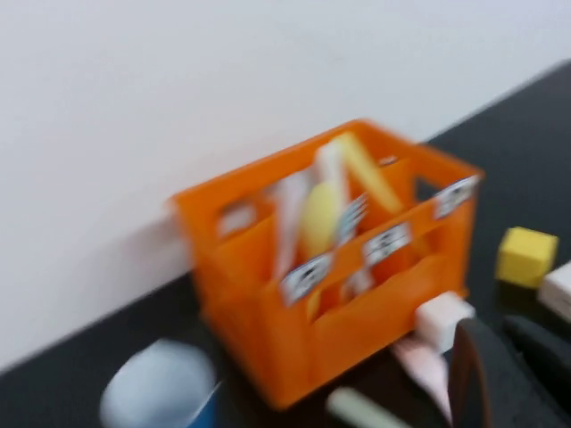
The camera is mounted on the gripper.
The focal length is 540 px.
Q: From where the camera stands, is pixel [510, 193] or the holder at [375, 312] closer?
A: The holder at [375, 312].
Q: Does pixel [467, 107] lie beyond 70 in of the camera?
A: No.
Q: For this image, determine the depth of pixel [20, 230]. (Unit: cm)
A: Roughly 44.2 cm.
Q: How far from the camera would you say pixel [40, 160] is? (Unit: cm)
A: Roughly 43.1 cm.
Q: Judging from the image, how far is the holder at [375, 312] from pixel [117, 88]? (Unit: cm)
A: Roughly 27.9 cm.
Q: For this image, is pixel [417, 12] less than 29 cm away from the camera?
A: No.
